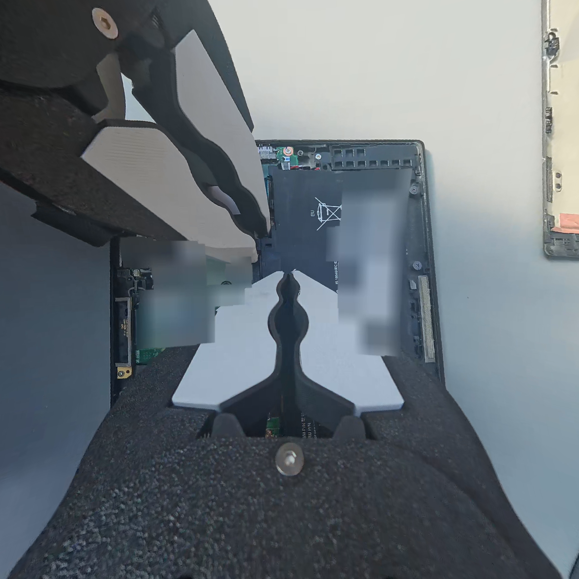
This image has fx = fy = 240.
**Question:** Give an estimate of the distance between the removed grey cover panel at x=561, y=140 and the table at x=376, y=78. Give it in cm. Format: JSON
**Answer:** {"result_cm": 14.5}

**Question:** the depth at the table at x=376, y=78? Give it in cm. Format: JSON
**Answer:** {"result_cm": 18.1}

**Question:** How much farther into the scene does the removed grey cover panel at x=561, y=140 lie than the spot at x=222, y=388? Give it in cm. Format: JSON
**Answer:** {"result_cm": 11.3}

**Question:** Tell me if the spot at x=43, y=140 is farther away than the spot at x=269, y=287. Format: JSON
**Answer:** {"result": false}

